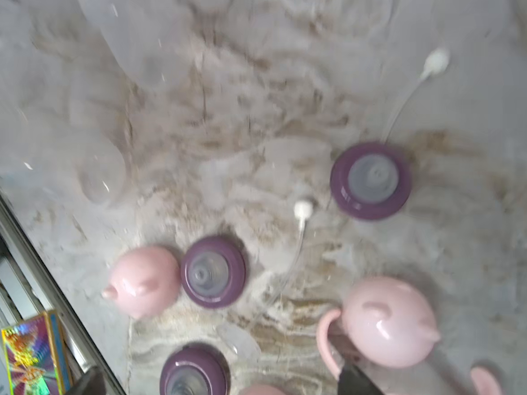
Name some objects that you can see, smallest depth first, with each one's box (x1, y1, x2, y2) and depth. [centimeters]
- pink bottle cap: [320, 276, 441, 376]; 23.0 cm
- pink bottle cap: [102, 246, 180, 319]; 27.9 cm
- clear silicone disc: [216, 322, 261, 361]; 29.8 cm

